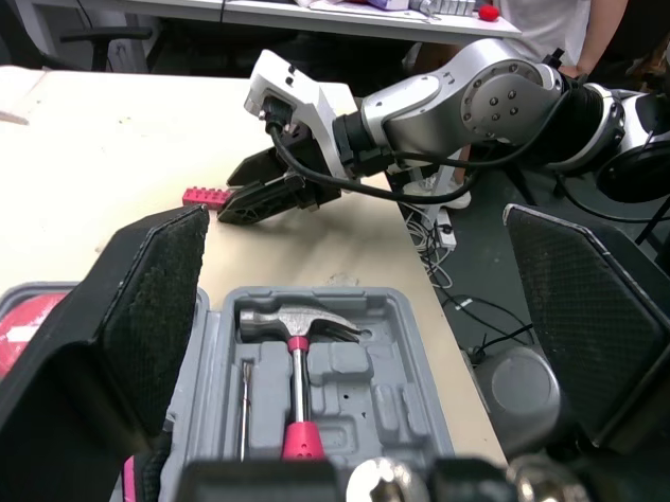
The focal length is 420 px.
**Question:** what is distance between the spot at (576, 376) and the pink-handled hammer located at (295, 333)
(1) 18.3 cm
(2) 34.8 cm
(3) 66.0 cm
**Answer:** (1)

**Question:** depth of the pink-handled hammer located at (295, 333)
(1) 24.2 cm
(2) 16.5 cm
(3) 35.3 cm
(4) 11.3 cm
**Answer:** (1)

**Question:** Measure how far the spot at (194, 437) and the spot at (335, 127) are from each other.
(1) 21.7 cm
(2) 2.5 cm
(3) 10.6 cm
(4) 5.1 cm
**Answer:** (1)

**Question:** Compute the norm of the vector from the spot at (383, 316) to the spot at (279, 139).
(1) 13.5 cm
(2) 21.2 cm
(3) 52.9 cm
(4) 33.5 cm
**Answer:** (1)

**Question:** Looking at this photo, what's the depth of the spot at (194, 437)?
(1) 7.3 cm
(2) 30.5 cm
(3) 18.9 cm
(4) 11.7 cm
**Answer:** (3)

**Question:** Does the gap between the lens and the spot at (383, 316) exceed 10 cm?
(1) Yes
(2) No
**Answer:** (1)

**Question:** Tell which is farther away: the spot at (279, 139) or the spot at (576, 376).
(1) the spot at (279, 139)
(2) the spot at (576, 376)
**Answer:** (1)

**Question:** Now find how far the spot at (397, 303) is from the spot at (455, 347).
(1) 4.5 cm
(2) 7.9 cm
**Answer:** (1)

